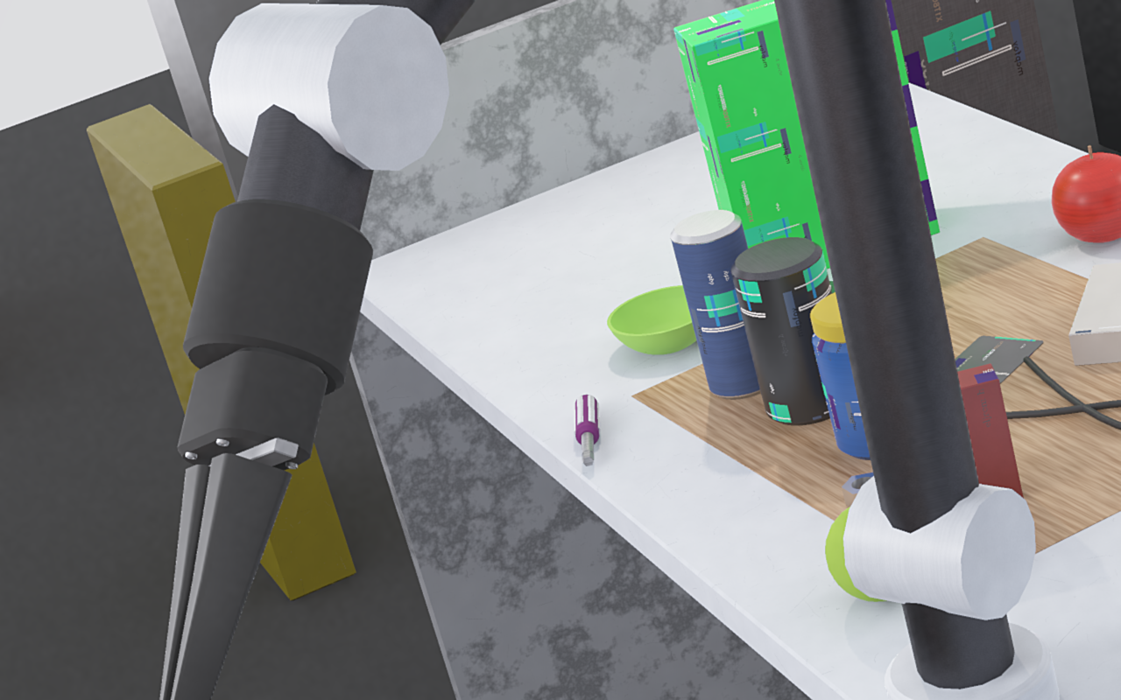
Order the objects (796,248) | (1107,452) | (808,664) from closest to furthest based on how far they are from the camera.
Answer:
1. (808,664)
2. (1107,452)
3. (796,248)

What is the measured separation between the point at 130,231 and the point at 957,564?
239.5 cm

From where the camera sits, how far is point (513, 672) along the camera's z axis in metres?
2.616

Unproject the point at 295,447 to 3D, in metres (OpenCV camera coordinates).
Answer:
(-0.108, 0.040, 1.089)

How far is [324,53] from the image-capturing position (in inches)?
44.77

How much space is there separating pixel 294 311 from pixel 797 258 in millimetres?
803

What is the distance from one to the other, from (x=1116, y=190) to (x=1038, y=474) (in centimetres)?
35.3

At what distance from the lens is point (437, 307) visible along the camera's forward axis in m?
2.288

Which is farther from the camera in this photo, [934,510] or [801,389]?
[801,389]

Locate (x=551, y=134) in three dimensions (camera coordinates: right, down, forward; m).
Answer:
(-0.008, -0.199, 2.466)

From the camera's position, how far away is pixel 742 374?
1.959 meters

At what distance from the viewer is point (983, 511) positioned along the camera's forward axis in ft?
4.716

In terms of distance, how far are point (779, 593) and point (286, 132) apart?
0.659 m

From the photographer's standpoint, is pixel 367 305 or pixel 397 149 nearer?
pixel 397 149

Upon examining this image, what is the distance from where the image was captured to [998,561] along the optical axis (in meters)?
1.453

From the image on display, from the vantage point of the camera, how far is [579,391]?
6.754 feet

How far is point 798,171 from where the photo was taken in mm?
2116

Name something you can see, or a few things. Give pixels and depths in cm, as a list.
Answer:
- can [715, 299]: 193.5 cm
